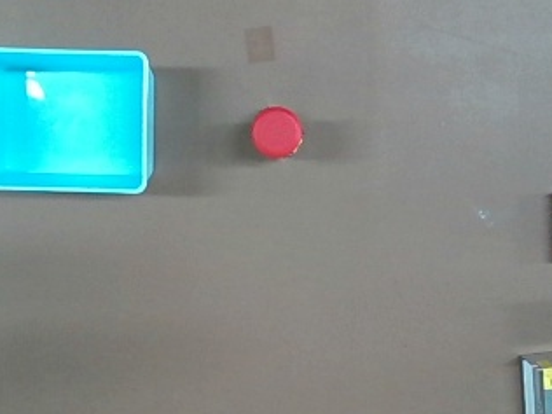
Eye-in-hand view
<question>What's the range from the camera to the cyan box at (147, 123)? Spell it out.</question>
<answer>fifty-three centimetres</answer>
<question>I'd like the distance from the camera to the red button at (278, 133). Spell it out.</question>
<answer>fifty-one centimetres</answer>
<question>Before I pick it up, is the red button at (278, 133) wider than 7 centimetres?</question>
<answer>no</answer>
